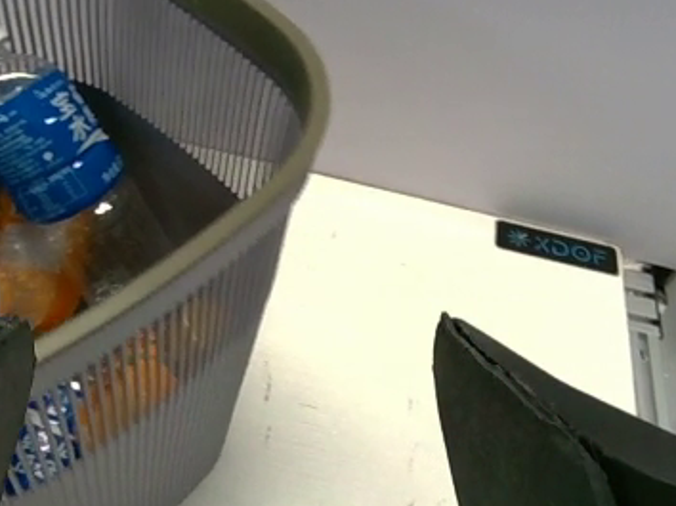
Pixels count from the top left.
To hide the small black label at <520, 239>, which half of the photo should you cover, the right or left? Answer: Right
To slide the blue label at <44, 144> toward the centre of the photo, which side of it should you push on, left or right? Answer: Left
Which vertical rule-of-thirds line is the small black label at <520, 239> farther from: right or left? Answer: Left
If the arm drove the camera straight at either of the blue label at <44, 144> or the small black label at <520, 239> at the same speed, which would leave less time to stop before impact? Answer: The blue label
